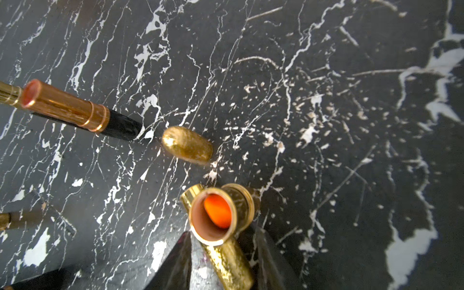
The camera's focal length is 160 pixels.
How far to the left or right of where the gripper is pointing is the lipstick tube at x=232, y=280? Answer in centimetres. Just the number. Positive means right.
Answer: +0.3
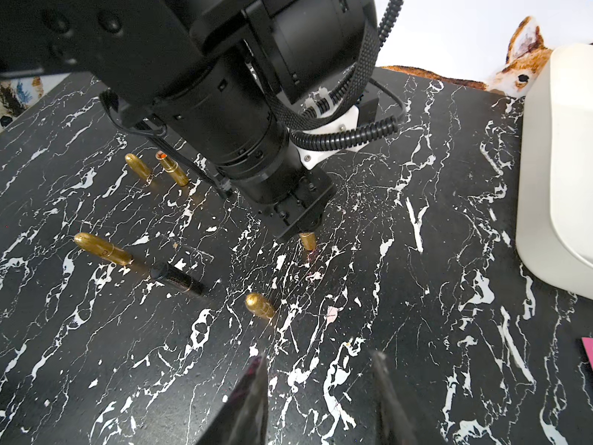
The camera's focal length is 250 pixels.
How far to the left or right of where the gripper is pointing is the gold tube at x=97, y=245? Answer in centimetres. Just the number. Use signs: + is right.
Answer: -26.8
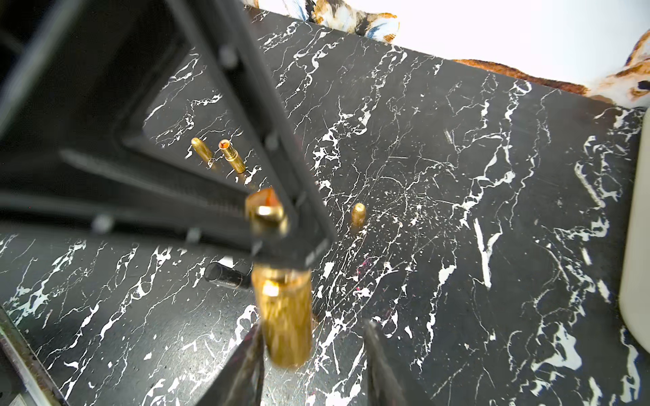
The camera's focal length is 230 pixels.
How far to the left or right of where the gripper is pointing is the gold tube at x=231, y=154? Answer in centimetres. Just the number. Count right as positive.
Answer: -12.5
